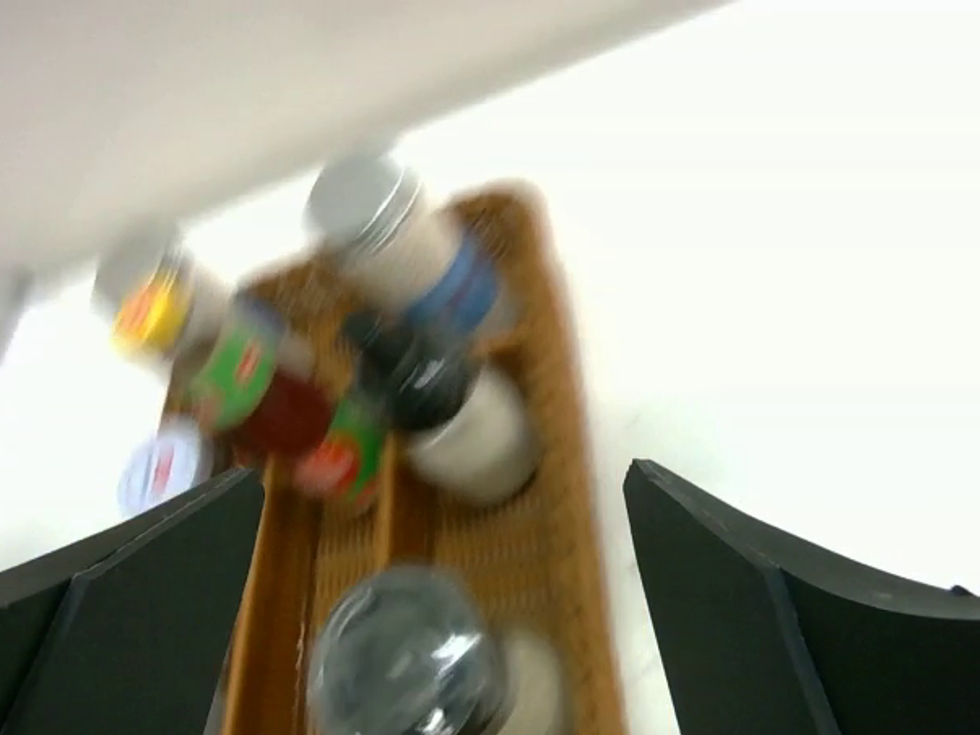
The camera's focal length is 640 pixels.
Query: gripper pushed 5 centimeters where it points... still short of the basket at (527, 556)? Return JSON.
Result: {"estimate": true}
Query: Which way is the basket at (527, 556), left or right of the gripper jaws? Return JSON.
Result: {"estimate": "right"}
